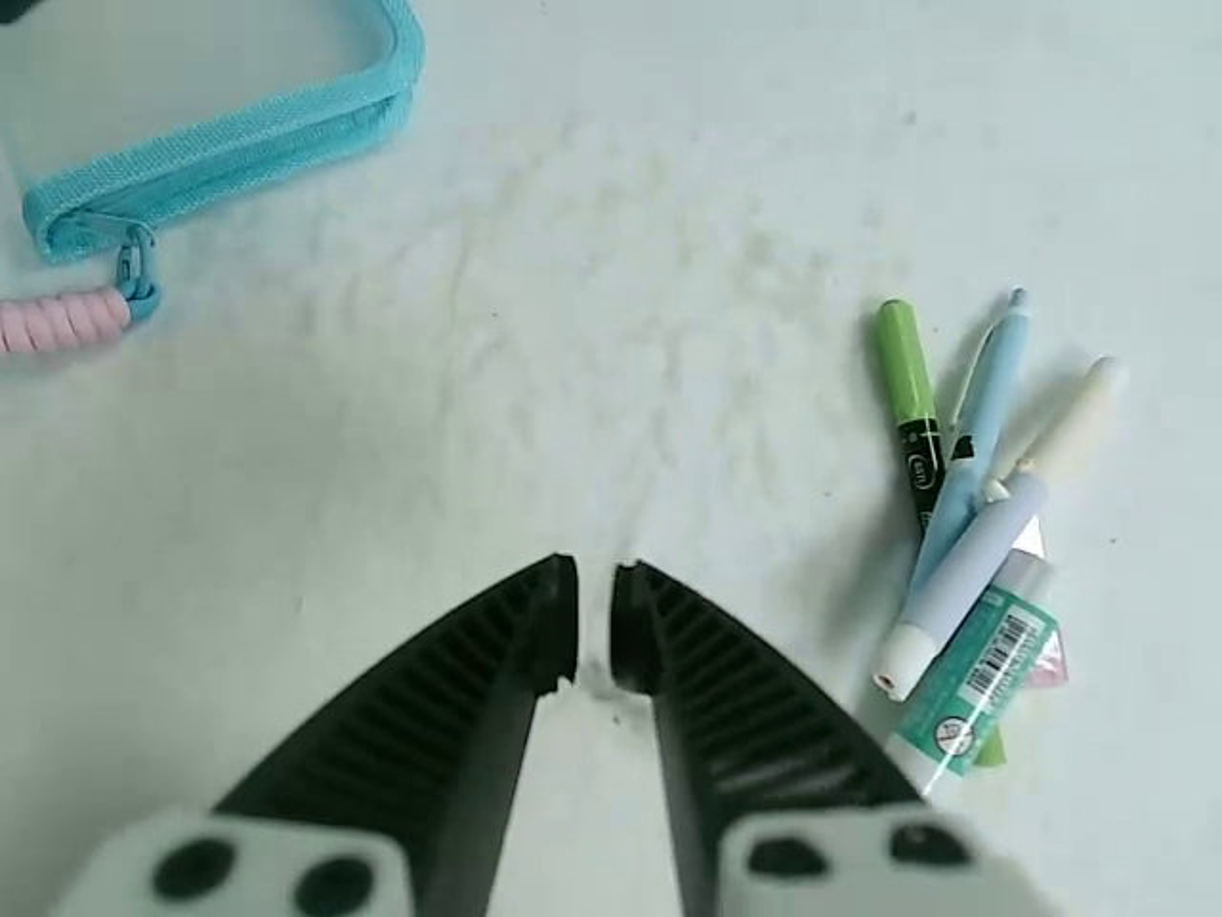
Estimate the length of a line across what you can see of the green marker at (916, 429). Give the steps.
Actual span ≈ 6.5 cm
Opposite edges: (889, 301), (933, 505)
Span in pixels = √((933 - 889)² + (505 - 301)²) = 209 px
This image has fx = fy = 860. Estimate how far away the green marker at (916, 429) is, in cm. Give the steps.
Depth = focal length × actual span / span in pixels = 860 × 6.5 / 209 = 26.7 cm
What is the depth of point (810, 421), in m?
0.262
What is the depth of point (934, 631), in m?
0.212
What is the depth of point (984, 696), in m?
0.216
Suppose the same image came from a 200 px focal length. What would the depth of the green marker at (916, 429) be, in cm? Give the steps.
Depth = focal length × actual span / span in pixels = 200 × 6.5 / 209 = 6.2 cm
